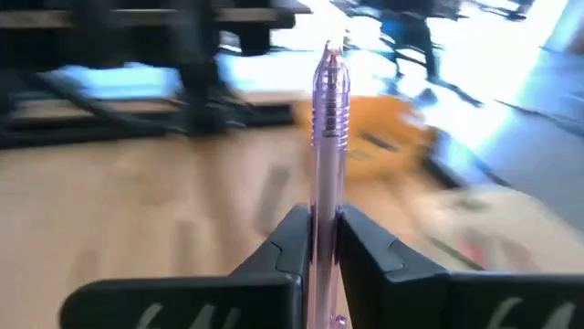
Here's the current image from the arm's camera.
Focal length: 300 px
Taking the purple pen located at x=329, y=91 as the reference, the surface at x=148, y=260 is farther away by 0.251 metres.
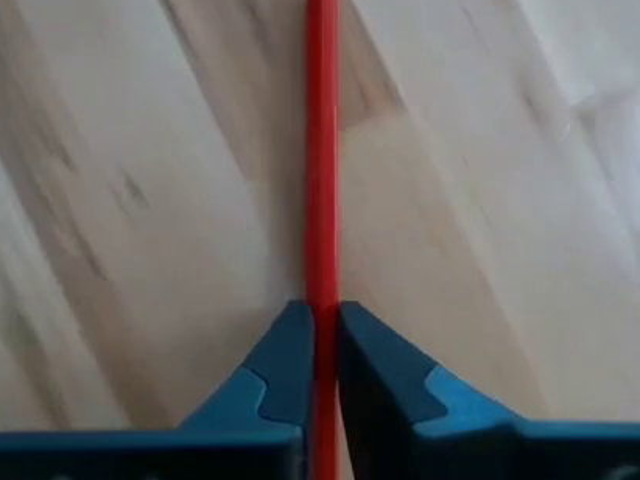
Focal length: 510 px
Taking the thin red pencil located at x=320, y=128 as the reference, the surface at x=533, y=89 is farther away by 0.022 metres.
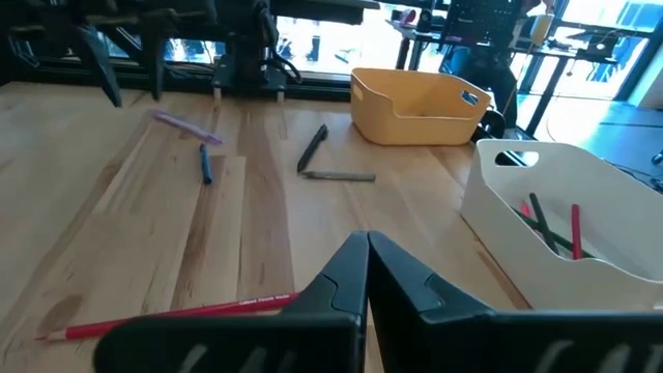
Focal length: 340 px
Taking the surface at x=57, y=308 as the reference, the surface at x=645, y=102 is farther away by 3.940 metres.
